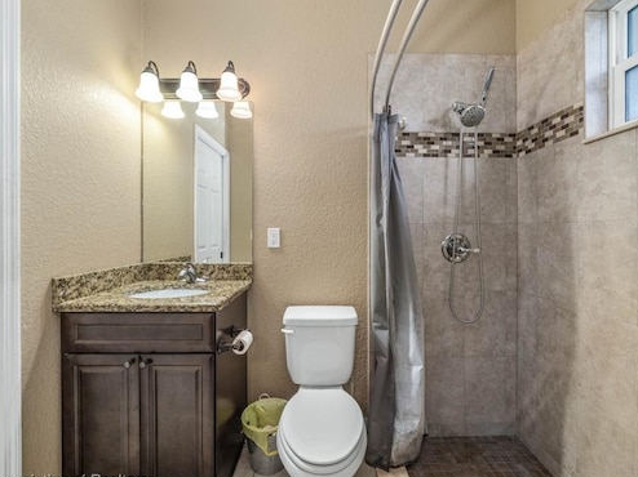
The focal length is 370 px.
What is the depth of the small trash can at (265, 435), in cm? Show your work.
Edge pixels: (265, 393), (261, 475)
Actual size: about 39.1 cm
Size in the image = sqrt((265 - 261)^2 + (475 - 393)^2) = 82 px
Distance = focal length * actual size / size in the image = 370 * 39.1 / 82 = 176.4 cm
